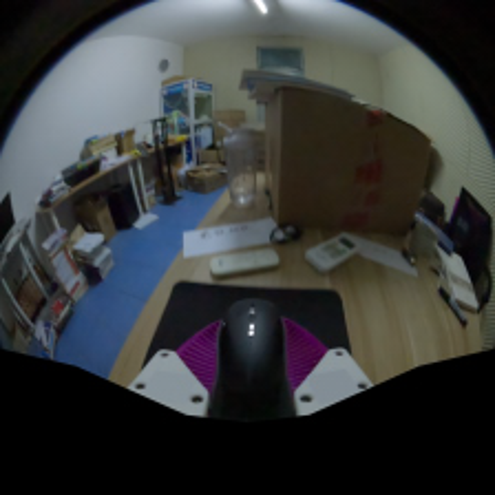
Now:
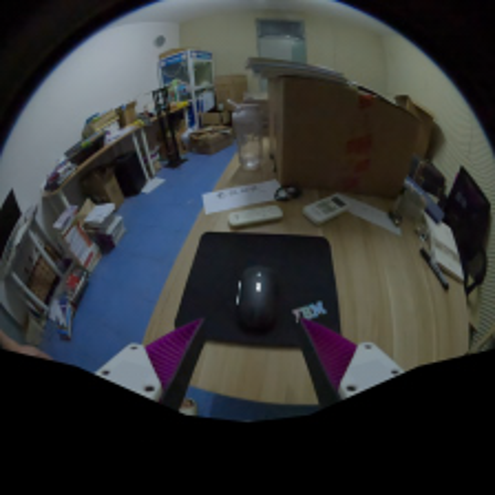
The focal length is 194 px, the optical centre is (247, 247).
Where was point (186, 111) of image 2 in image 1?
[184, 146]
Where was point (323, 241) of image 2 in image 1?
[334, 297]
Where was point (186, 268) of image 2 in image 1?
[152, 326]
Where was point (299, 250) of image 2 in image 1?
[301, 310]
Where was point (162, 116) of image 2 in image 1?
[159, 148]
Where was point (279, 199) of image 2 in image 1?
[275, 242]
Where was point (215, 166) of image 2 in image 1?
[210, 206]
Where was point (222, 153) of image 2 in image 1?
[217, 192]
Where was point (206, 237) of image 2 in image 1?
[179, 290]
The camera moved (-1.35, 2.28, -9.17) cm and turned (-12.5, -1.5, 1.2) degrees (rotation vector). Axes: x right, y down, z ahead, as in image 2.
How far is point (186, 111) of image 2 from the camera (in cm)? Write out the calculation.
Same point in image 1: (184, 146)
Lens distortion: too large to triangulate
Estimated depth ≈ 237.2 cm
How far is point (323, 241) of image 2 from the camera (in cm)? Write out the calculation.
Same point in image 1: (334, 297)
Lens distortion: too large to triangulate
Estimated depth ≈ 36.2 cm
